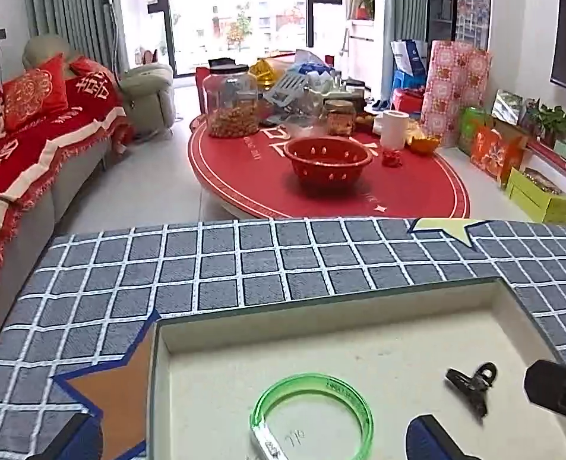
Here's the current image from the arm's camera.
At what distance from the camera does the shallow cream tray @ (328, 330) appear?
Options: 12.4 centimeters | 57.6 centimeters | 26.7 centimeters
26.7 centimeters
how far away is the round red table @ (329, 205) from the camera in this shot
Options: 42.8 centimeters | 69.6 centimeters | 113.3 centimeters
69.6 centimeters
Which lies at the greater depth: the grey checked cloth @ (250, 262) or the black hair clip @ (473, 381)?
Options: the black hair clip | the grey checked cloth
the grey checked cloth
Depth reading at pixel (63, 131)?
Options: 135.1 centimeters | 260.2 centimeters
135.1 centimeters
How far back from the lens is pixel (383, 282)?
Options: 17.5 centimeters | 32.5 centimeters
32.5 centimeters
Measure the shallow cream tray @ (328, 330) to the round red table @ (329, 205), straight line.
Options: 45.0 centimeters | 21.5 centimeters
45.0 centimeters
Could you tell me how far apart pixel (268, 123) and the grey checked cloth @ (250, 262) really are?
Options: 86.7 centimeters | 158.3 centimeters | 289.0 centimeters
86.7 centimeters
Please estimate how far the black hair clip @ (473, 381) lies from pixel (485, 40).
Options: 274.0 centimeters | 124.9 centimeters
274.0 centimeters
